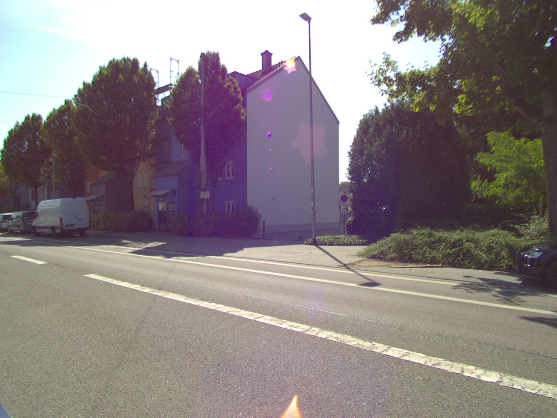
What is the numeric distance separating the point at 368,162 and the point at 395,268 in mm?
6585

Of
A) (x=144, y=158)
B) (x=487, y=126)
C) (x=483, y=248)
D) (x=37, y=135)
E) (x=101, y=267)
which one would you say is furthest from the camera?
(x=37, y=135)

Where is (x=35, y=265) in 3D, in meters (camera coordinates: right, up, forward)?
(-6.73, -1.52, 10.11)

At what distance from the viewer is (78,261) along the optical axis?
36.9 feet

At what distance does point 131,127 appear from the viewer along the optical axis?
1060 inches

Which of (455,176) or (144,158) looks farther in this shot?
(144,158)

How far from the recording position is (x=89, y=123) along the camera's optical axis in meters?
26.6

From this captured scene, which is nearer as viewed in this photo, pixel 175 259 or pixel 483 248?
pixel 483 248

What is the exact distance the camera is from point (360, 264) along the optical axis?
1103 cm

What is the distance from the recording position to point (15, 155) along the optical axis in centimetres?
4020

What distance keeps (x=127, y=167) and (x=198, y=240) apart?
38.0ft

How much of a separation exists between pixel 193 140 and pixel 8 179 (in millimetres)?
39184

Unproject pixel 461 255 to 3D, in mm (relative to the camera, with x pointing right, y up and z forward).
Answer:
(5161, -1280, 10610)

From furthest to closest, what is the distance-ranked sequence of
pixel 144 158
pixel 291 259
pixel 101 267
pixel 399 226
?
pixel 144 158
pixel 399 226
pixel 291 259
pixel 101 267

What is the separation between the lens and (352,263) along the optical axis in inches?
446

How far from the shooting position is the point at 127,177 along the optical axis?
29.4 meters

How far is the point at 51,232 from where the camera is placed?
25570 millimetres

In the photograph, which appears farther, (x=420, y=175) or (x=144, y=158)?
(x=144, y=158)

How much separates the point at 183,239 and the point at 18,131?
34236 mm

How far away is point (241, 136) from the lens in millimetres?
24872

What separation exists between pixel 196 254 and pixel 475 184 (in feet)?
40.6

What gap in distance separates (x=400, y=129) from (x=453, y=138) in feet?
7.27

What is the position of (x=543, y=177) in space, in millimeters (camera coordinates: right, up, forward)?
(9320, 1083, 13289)
